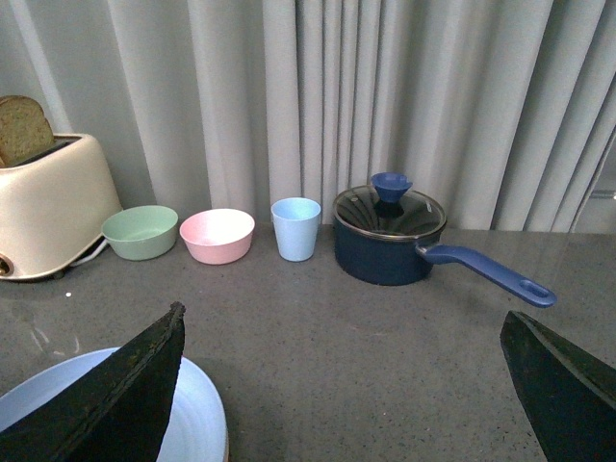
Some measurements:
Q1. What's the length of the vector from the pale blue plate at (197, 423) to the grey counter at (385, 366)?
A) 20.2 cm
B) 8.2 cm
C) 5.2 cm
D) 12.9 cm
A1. A)

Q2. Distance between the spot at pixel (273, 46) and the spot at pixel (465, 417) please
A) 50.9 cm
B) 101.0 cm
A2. A)

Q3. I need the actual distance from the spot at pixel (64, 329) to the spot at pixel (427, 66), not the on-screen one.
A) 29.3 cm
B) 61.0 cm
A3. B)

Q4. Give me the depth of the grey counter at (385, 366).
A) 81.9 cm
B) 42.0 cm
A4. B)

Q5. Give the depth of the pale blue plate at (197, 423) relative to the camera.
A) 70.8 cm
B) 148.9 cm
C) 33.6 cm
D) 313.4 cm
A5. C)

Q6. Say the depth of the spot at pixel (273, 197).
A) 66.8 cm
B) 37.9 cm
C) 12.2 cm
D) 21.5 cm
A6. A)

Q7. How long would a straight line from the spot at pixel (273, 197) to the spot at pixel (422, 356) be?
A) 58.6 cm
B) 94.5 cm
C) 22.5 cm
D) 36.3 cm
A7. D)

